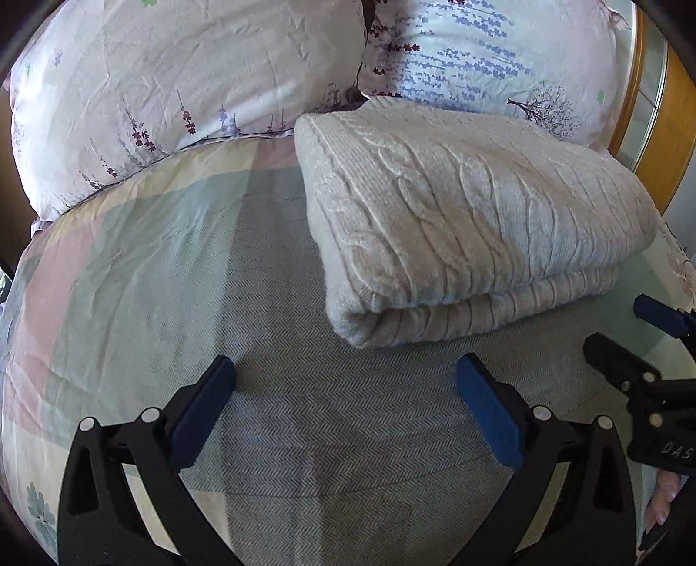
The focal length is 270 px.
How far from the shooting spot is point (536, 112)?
0.754 feet

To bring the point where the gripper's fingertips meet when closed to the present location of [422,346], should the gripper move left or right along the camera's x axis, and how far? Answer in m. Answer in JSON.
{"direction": "right", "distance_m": 0.035}

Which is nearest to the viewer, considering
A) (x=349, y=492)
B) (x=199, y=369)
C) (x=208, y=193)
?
(x=349, y=492)

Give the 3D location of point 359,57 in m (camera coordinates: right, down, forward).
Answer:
(0.015, -0.240, 0.206)

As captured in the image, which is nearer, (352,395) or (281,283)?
(352,395)

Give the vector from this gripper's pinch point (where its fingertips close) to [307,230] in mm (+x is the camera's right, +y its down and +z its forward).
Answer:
(-22, -68, 26)

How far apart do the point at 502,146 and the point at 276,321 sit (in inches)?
6.24

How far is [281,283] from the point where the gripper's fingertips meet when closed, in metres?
0.049

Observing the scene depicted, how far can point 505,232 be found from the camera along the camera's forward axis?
9.9cm

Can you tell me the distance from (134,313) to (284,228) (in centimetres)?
10.6

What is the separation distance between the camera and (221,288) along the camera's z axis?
0.130 m

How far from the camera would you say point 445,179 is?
0.096 m

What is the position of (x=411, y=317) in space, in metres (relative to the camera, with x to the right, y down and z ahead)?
(0.026, 0.012, 0.102)

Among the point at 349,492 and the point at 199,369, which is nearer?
the point at 349,492

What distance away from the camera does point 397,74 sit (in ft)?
0.765

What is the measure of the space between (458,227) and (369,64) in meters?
0.256

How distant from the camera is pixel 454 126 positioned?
138mm

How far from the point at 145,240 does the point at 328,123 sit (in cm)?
15.6

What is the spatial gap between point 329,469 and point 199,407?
5.3cm

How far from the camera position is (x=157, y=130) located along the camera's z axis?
7.52 inches

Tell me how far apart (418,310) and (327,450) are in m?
0.066

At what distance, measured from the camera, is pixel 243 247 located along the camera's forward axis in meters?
0.146

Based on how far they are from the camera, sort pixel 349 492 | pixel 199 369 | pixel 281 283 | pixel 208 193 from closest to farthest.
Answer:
1. pixel 349 492
2. pixel 199 369
3. pixel 281 283
4. pixel 208 193

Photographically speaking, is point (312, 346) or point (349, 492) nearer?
point (349, 492)

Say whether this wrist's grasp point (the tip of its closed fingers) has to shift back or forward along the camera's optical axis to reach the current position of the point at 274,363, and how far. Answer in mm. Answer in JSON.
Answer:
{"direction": "back", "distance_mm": 21}

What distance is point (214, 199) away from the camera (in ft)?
0.576

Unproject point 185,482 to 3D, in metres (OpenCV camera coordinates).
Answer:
(-0.068, 0.084, 0.075)
